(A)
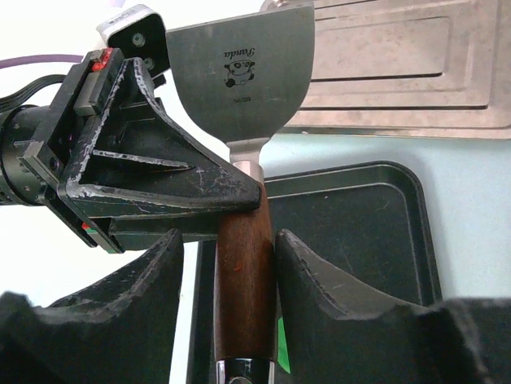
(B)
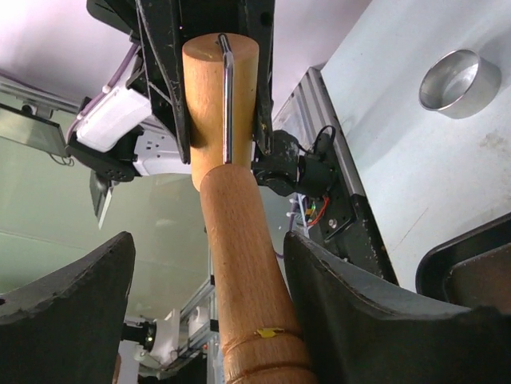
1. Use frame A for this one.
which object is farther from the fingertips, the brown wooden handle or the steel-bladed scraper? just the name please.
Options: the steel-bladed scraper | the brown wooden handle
the steel-bladed scraper
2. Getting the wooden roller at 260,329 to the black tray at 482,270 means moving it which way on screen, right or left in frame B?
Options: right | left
right
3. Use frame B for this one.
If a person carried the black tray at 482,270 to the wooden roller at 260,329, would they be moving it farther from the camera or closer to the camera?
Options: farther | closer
closer
